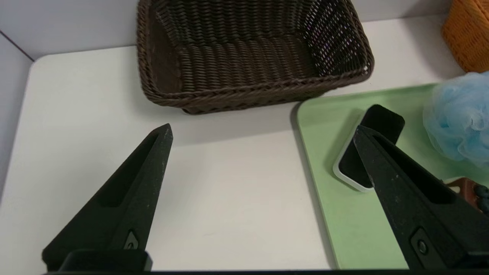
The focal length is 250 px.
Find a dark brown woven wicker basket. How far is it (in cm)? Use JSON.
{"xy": [235, 54], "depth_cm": 42.9}
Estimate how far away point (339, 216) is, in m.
0.33
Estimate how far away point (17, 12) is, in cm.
36.0
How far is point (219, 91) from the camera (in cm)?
29.3
